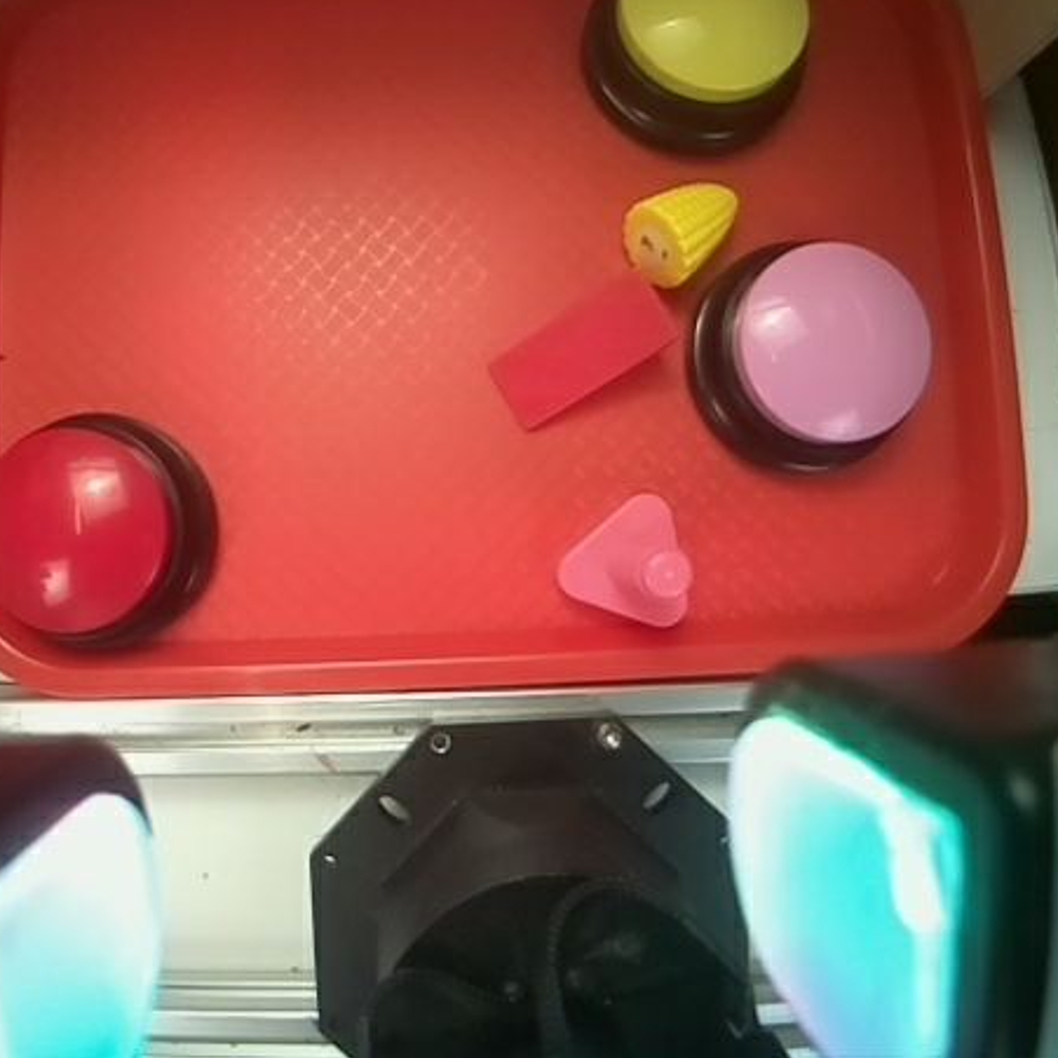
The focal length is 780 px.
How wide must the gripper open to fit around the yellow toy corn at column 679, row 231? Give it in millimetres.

roughly 42 millimetres

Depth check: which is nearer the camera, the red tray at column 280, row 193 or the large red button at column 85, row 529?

the large red button

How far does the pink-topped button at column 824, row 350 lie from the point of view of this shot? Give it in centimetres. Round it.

roughly 27 centimetres

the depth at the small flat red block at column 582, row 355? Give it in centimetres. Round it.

roughly 29 centimetres

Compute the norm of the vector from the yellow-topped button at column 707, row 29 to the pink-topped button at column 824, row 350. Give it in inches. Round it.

roughly 5 inches

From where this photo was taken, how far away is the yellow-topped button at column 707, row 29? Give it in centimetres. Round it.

roughly 28 centimetres

